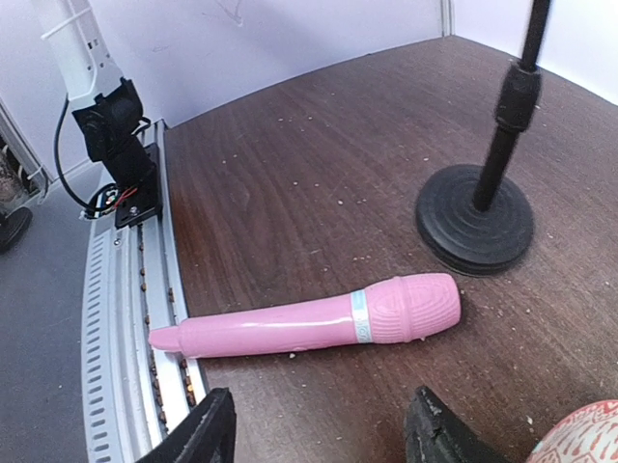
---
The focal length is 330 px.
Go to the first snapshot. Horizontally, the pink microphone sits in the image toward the right.
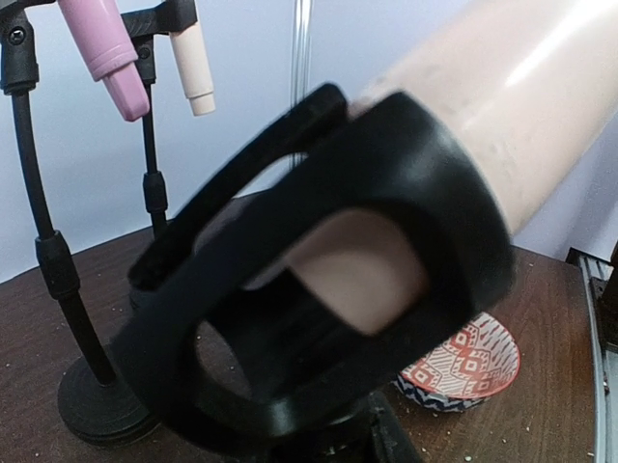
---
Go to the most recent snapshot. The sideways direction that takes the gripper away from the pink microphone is right.
